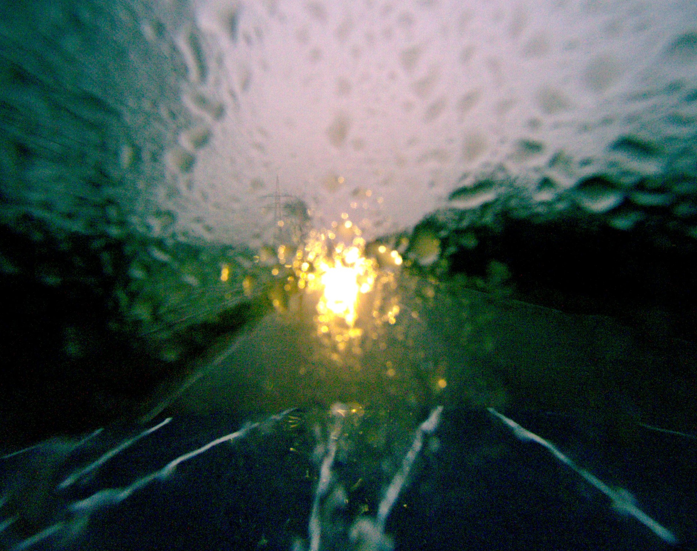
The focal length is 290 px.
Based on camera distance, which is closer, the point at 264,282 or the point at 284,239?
the point at 284,239

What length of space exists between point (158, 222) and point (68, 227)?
3.15 metres

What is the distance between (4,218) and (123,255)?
1.78 metres

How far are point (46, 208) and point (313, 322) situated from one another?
584cm

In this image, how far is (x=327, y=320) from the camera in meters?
8.11

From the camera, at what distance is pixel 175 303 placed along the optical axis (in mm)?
22616

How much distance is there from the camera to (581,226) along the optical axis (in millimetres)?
12144

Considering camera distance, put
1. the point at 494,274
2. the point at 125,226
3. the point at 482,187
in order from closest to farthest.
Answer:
the point at 125,226, the point at 494,274, the point at 482,187

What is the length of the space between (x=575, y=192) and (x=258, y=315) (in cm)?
1339

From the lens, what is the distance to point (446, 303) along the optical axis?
10.5 metres

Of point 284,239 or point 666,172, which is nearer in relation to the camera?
point 666,172

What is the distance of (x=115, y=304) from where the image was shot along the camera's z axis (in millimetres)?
5894

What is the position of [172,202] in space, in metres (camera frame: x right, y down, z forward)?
(-4.93, -2.02, 7.94)

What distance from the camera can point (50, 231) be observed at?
216 inches

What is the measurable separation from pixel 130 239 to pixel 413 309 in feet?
26.3

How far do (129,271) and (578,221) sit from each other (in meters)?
15.6

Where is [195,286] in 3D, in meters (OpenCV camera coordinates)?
(-19.42, 1.31, 36.59)

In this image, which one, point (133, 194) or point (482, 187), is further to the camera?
point (482, 187)

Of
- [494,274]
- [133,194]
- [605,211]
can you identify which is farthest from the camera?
[494,274]

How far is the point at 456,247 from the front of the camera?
24949mm

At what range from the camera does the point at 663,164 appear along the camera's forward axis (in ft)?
31.8

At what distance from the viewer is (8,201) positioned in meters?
4.13

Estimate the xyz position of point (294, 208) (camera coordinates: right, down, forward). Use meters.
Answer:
(-6.12, -7.60, 32.30)
